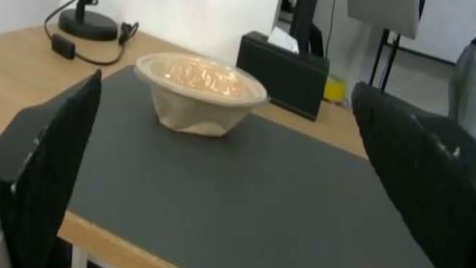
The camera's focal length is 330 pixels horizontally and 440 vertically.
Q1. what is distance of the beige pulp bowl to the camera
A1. 458 mm

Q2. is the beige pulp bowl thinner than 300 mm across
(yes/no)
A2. Yes

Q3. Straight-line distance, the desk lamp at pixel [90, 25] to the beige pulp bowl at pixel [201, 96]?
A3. 447 mm

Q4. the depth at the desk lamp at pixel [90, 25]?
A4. 794 mm

